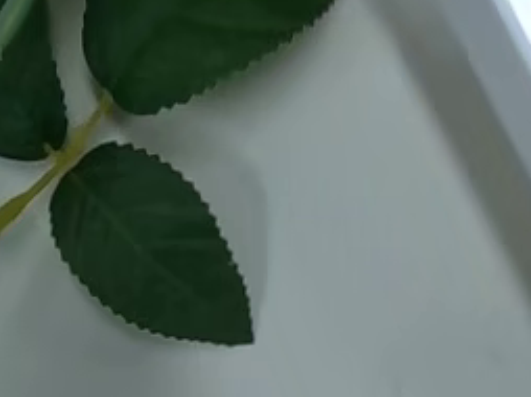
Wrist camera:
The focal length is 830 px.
**Next: overall length of the green leaf at (134,235). Use a full sentence.**
The longest side of the green leaf at (134,235) is approximately 52 mm.

**Estimate the distance between the camera and the green leaf at (134,235). Use a full sentence.**
The distance from the camera to the green leaf at (134,235) is 191 mm.

**Would the green leaf at (134,235) make it through a 70 mm-wide passage? (Y/N)**
Y

